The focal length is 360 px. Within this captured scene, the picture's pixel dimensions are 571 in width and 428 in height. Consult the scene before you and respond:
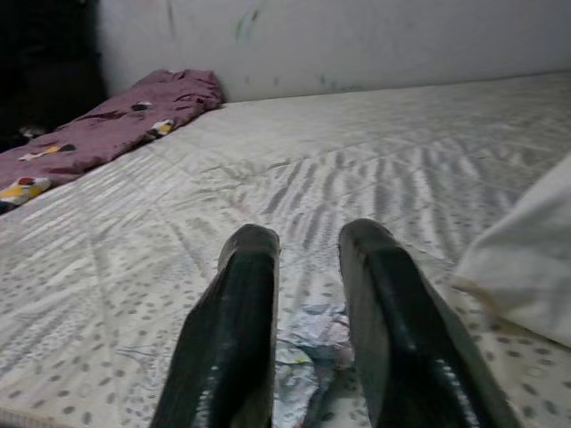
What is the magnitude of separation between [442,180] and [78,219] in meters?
0.555

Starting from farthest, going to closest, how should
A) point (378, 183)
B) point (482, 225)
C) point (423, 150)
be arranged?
1. point (423, 150)
2. point (378, 183)
3. point (482, 225)

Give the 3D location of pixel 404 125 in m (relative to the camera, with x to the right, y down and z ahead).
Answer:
(0.271, -0.197, 0.818)

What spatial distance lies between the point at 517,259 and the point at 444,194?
248 millimetres

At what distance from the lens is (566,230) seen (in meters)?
0.231

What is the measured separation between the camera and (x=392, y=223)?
0.428m

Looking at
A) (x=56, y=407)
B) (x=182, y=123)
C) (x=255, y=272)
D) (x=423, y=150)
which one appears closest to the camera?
(x=255, y=272)

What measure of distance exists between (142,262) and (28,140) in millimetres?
1282

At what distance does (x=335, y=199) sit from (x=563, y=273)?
11.83 inches

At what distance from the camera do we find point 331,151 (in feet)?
2.320

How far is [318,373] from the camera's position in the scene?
8.76 inches

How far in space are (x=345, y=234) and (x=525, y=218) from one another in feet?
0.685

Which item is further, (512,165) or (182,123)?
(182,123)

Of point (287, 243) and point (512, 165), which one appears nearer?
point (287, 243)

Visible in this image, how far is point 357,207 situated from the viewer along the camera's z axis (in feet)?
1.559

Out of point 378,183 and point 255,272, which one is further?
point 378,183

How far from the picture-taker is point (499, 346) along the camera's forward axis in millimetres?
246

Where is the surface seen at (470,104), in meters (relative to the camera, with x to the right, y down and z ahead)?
(0.473, -0.274, 0.917)

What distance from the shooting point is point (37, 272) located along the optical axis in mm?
430

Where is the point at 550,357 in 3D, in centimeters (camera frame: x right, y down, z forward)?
(17.2, 9.4, 23.4)

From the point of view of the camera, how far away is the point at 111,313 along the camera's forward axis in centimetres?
33.6

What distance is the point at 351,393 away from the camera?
231 mm

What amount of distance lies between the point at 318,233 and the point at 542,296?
0.757ft
